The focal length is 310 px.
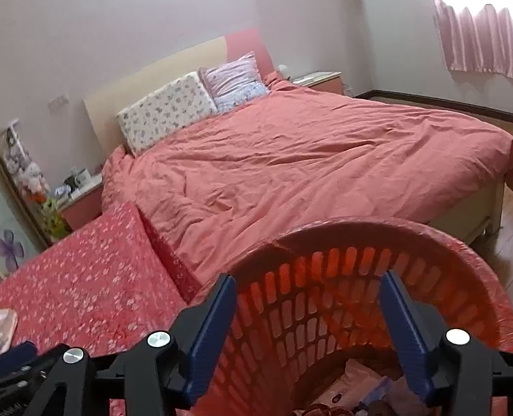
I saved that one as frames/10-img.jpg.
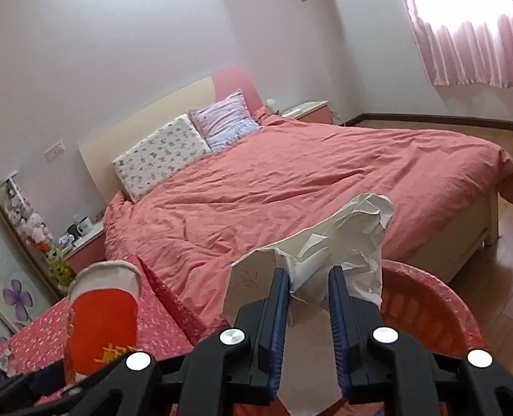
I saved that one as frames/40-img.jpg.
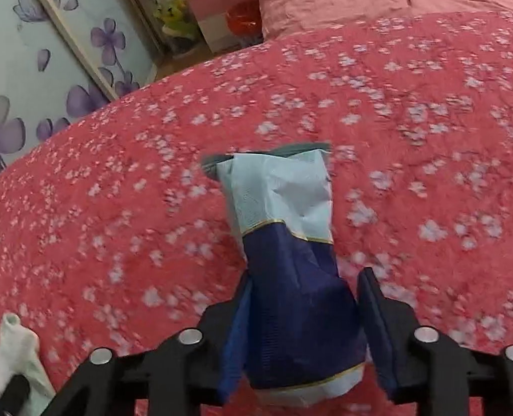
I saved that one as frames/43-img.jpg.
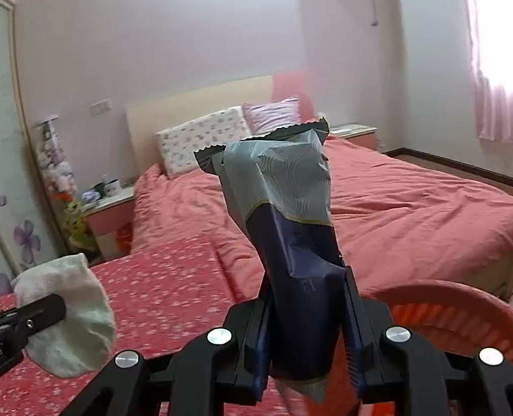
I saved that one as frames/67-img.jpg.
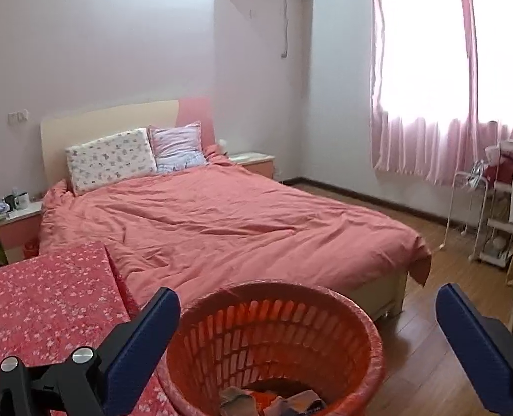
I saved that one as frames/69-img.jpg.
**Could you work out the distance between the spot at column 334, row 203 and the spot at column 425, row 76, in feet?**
4.7 ft

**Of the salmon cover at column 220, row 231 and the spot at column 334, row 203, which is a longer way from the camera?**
the spot at column 334, row 203

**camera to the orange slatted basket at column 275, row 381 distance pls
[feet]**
1.7 ft

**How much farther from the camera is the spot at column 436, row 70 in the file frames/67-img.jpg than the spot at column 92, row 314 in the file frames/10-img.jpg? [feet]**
6.4 ft

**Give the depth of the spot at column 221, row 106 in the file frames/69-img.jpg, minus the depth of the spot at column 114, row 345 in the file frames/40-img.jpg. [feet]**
8.5 ft

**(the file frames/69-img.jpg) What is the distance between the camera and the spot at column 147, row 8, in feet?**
6.7 ft

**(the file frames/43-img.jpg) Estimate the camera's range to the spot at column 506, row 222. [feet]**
0.3 ft

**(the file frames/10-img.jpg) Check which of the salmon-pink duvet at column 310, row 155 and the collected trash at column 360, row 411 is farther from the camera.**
the salmon-pink duvet

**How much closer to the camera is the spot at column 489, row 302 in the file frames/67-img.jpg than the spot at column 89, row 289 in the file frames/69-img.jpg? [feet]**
0.6 ft

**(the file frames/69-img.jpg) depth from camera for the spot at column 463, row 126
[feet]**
5.9 ft

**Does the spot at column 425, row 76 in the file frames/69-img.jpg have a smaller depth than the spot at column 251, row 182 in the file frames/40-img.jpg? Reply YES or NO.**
NO

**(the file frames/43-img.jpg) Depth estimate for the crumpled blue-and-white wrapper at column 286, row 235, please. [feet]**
0.3 ft

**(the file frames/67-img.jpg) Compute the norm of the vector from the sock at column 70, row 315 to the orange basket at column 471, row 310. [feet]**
1.4 ft

